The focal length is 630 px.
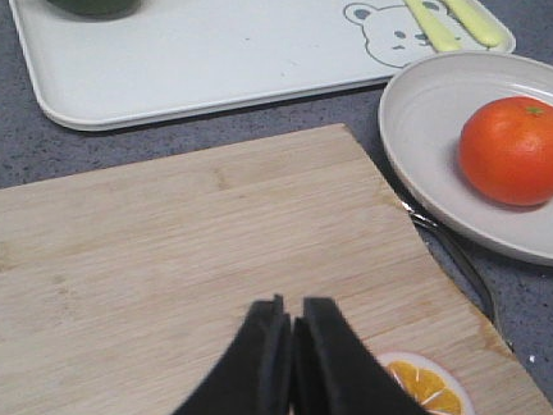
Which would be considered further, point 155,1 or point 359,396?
point 155,1

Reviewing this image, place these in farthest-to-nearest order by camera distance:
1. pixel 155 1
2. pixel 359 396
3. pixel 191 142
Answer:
1. pixel 155 1
2. pixel 191 142
3. pixel 359 396

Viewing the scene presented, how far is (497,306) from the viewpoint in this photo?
1.139 feet

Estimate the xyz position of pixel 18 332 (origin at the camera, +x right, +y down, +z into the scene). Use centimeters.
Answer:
(-11.5, 5.5, 28.5)

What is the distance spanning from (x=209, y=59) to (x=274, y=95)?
6.6 centimetres

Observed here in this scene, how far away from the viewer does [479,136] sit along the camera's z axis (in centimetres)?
38.1

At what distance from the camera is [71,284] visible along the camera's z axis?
30.4cm

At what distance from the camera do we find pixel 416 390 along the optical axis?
287 mm

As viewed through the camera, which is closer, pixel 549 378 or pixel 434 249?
pixel 549 378

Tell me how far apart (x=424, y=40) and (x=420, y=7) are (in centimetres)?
4.6

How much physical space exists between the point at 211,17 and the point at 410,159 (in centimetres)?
19.8

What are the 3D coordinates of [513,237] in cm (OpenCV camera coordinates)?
(14.5, 1.8, 38.3)

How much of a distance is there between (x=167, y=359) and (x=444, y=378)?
0.129 m

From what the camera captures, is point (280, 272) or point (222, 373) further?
point (280, 272)

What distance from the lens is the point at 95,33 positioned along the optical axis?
45.8 cm

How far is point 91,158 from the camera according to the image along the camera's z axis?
38.1cm

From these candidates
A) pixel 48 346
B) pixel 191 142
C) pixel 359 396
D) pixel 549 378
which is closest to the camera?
pixel 359 396

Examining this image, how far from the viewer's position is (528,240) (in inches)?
15.08

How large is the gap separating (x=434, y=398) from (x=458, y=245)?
0.118 meters

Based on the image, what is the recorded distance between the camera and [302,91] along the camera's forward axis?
1.422ft

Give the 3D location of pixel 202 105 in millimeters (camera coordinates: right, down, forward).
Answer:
(-48, -66, 406)

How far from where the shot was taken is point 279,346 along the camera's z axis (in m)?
0.105

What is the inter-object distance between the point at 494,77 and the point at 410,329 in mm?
249
